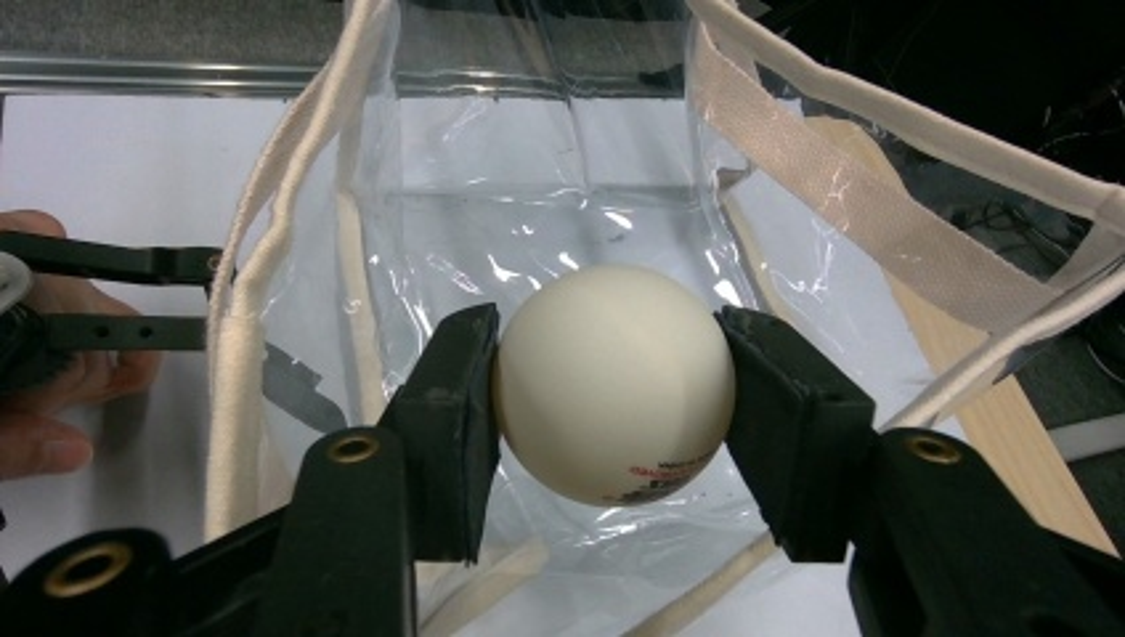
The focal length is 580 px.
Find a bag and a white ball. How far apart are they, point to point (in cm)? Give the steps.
Bag: pixel (463, 176), depth ≈ 34.0 cm
White ball: pixel (614, 367), depth ≈ 8.3 cm
Difference across the image ≈ 11.2 cm
Depth difference = 34.0 - 8.3 = 25.7 cm
Distance = sqrt(difference across the image^2 + depth difference^2) = sqrt(11.2^2 + 25.7^2) = 28.0 cm
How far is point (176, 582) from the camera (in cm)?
5.9
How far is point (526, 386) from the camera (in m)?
0.087
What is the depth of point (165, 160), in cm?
29.8
